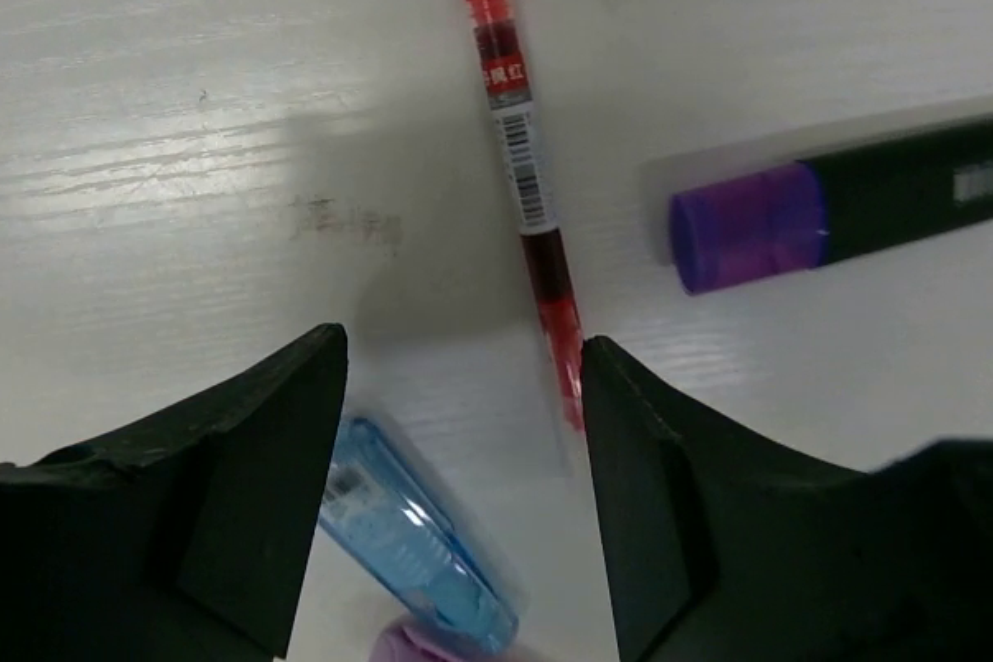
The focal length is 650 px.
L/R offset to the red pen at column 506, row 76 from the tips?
0.4in to the right
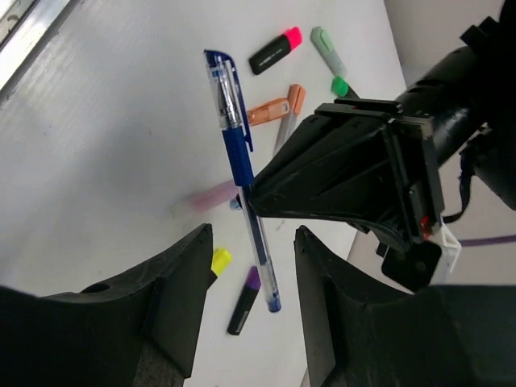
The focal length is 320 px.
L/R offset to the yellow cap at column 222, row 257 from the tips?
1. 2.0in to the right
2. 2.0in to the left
2
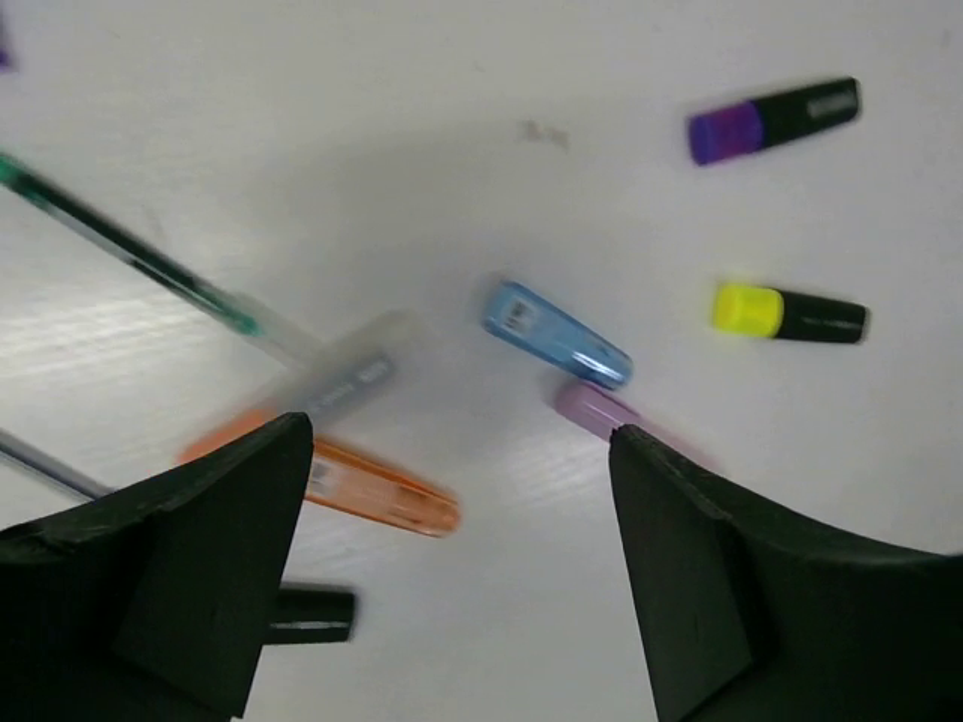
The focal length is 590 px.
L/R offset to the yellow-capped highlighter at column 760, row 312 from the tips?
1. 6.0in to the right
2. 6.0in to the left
1
